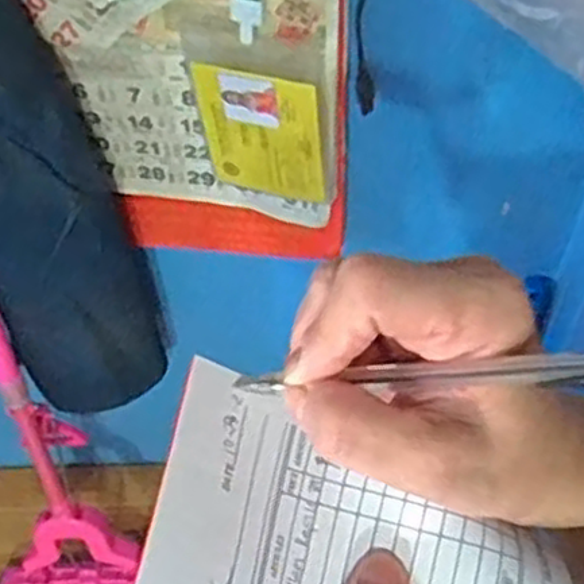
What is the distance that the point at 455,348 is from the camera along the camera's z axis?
251 mm

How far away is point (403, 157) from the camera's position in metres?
0.904

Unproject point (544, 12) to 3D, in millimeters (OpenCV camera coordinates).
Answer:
(152, -168, 532)

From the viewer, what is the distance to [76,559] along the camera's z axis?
138.3cm

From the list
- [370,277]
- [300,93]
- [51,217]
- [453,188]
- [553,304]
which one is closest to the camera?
[370,277]

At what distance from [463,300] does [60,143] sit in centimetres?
61.1

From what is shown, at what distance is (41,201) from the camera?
0.831 meters

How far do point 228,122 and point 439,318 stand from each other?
0.576 metres

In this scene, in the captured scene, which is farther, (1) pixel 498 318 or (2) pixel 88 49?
(2) pixel 88 49

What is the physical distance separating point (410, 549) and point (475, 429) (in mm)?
59

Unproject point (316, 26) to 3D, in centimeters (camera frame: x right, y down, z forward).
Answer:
(2.1, -21.1, 71.7)

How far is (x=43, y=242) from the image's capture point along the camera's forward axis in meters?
0.874

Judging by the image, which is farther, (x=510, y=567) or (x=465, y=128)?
(x=465, y=128)

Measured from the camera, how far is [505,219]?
0.980 m

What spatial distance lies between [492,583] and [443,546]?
0.065ft

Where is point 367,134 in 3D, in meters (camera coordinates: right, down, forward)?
(0.076, -0.155, 0.878)

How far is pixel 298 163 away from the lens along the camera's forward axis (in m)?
0.805

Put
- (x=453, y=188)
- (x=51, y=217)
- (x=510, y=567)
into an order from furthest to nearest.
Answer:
1. (x=453, y=188)
2. (x=51, y=217)
3. (x=510, y=567)

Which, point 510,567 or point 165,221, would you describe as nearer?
point 510,567

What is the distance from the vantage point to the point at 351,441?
246 millimetres

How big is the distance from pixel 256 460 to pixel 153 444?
1.295 m

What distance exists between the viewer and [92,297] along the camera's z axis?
0.965 metres

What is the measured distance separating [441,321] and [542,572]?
104mm
